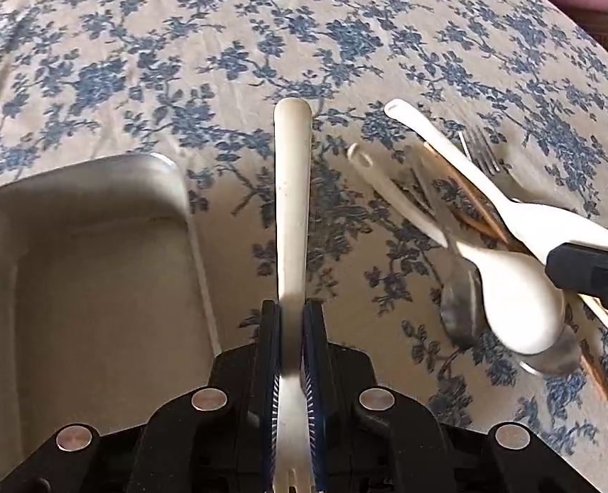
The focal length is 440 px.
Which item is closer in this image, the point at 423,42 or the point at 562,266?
the point at 562,266

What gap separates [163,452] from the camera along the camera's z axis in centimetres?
6.7

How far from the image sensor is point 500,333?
0.21 m

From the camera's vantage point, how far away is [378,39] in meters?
0.37

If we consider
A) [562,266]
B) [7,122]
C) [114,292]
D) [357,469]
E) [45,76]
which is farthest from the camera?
[45,76]

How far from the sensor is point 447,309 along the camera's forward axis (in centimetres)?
23.3

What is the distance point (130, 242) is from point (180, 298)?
1.87 inches

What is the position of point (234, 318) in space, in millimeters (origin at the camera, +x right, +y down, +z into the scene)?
(-36, 38, 223)

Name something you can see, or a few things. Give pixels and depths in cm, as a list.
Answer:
- metal tray (80, 178): 20.6 cm
- white plastic fork (291, 221): 13.1 cm

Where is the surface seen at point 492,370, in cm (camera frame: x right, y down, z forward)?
(10.2, 6.9, 21.6)

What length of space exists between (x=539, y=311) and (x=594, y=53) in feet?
1.36

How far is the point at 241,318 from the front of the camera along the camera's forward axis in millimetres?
223

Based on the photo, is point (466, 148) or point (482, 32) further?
point (482, 32)

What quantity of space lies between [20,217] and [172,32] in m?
0.24

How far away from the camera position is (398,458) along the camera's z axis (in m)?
0.07

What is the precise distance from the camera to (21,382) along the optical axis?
0.618 ft

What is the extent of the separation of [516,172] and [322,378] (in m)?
0.27

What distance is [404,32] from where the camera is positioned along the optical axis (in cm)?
37.8
